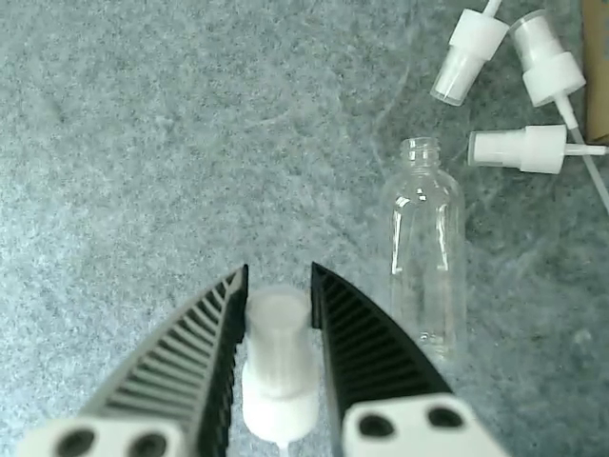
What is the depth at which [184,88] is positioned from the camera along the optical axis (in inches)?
10.10

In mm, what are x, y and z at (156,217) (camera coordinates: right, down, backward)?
(-91, -9, -262)

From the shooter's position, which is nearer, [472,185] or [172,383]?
[172,383]

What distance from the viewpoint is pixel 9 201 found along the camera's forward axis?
0.942 ft

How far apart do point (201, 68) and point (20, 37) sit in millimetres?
133

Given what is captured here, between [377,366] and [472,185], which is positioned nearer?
[377,366]

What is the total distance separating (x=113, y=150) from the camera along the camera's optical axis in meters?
0.268

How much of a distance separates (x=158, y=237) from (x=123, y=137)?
0.066 meters

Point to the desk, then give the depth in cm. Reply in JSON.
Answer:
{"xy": [144, 144], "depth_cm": 26.3}

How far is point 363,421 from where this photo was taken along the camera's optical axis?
2.96 inches

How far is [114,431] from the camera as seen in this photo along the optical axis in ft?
0.238

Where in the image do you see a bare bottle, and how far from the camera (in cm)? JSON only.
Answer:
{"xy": [423, 247], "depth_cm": 22.7}

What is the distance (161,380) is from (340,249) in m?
0.159

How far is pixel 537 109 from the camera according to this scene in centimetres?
21.7

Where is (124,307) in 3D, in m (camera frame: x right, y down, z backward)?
(-0.113, 0.047, -0.270)

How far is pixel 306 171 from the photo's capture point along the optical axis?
242 millimetres

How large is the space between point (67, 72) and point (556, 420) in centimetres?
34.7

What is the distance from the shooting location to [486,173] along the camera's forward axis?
0.223 metres
